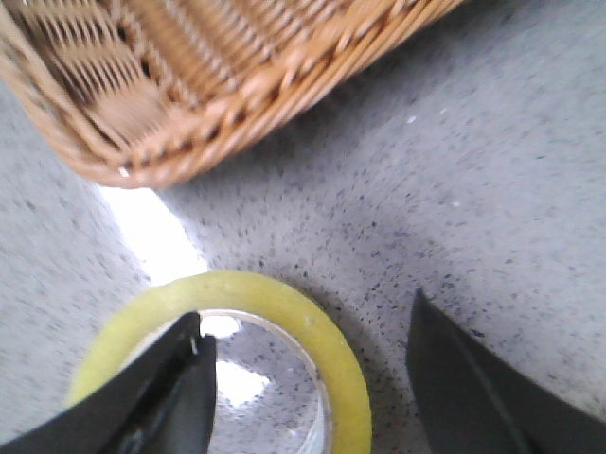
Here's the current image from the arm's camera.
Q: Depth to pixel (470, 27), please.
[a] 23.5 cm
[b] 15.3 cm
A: [a]
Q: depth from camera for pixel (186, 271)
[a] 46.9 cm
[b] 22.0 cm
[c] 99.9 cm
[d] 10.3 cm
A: [b]
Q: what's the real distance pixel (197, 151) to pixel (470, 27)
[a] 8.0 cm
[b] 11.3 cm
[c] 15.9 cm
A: [c]
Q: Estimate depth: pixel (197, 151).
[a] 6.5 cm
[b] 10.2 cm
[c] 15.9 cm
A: [c]
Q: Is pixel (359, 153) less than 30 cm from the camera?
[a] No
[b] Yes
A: [b]
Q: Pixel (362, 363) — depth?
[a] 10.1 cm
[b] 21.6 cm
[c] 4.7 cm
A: [b]
